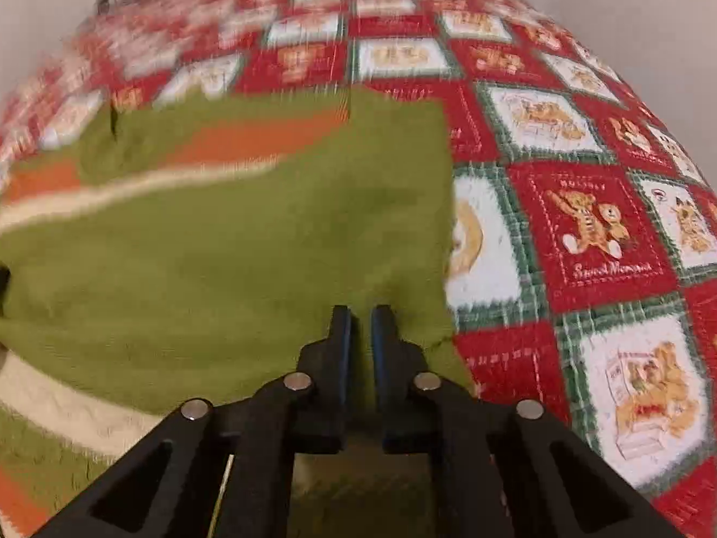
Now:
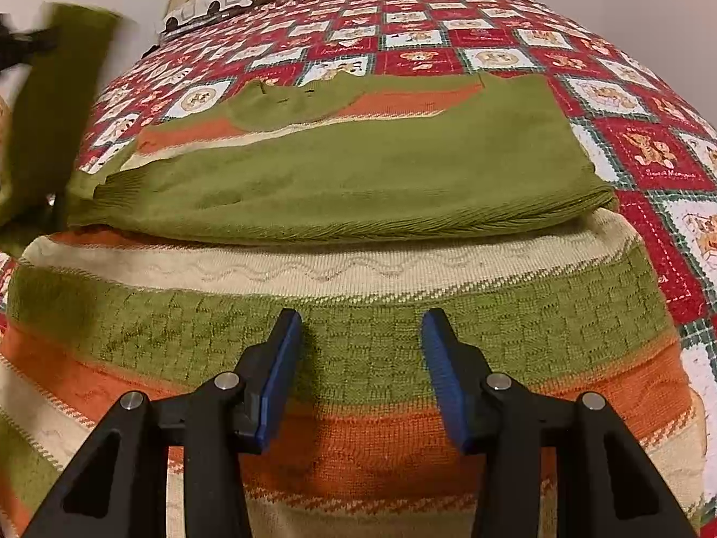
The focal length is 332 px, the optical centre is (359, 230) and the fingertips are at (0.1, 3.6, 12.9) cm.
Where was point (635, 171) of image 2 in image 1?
[554, 271]
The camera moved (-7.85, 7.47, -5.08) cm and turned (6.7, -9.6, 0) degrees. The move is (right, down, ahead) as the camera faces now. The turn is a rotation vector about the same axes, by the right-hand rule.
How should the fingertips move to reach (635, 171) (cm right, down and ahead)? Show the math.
In image 1: (554, 271)
Lens distortion: too large to triangulate
Depth by eye ≈ 16.5 cm
Right of the camera ≈ 19.0 cm
Down from the camera ≈ -4.0 cm
Offset = (right, down, depth) − fingertips = (19.0, -4.0, 16.5) − (0.1, 3.6, 12.9) = (18.9, -7.6, 3.6) cm
Is that point where the fingertips would close? no
